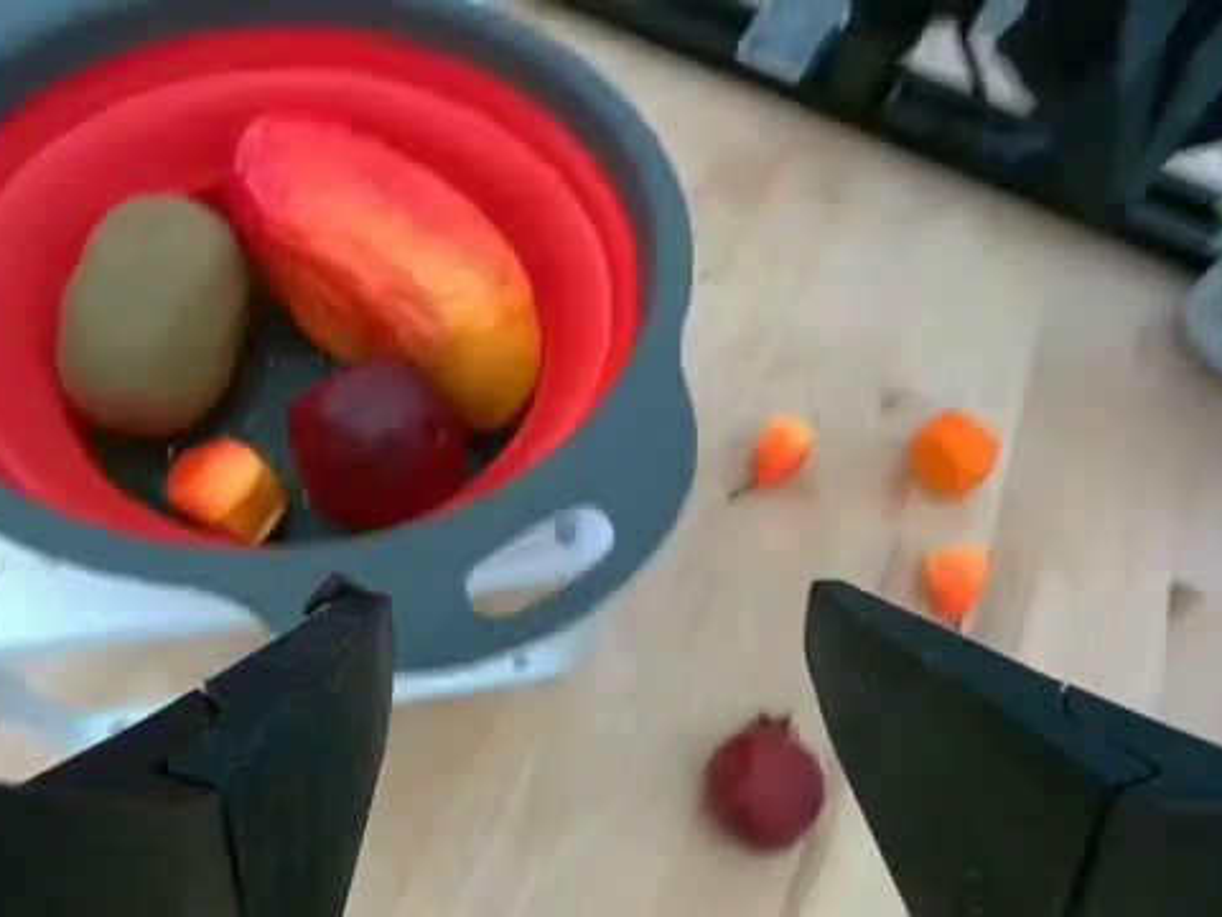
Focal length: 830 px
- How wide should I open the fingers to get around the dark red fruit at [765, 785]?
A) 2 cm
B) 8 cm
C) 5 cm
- C
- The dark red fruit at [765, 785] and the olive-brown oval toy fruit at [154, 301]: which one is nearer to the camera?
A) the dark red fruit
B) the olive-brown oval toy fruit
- B
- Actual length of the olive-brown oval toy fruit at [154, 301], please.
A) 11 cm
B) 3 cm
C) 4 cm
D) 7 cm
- D
